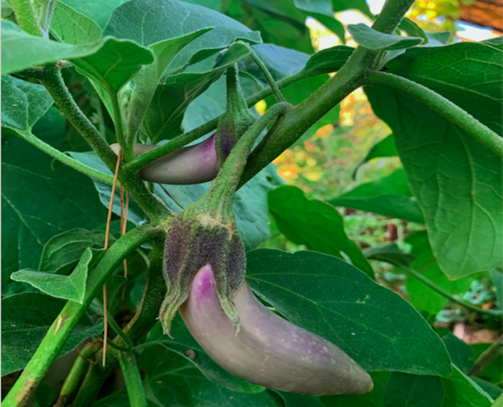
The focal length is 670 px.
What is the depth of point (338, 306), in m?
0.366
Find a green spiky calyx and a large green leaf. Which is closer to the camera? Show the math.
Green spiky calyx: pixel (200, 250), depth ≈ 29.4 cm
Large green leaf: pixel (348, 311), depth ≈ 36.4 cm
Depths: 29.4 < 36.4
Answer: green spiky calyx
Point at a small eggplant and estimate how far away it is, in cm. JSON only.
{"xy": [267, 345], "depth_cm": 29.3}
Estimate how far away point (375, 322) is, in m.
0.358
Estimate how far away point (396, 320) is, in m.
0.356
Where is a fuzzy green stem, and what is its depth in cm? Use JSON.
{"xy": [204, 128], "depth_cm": 34.5}
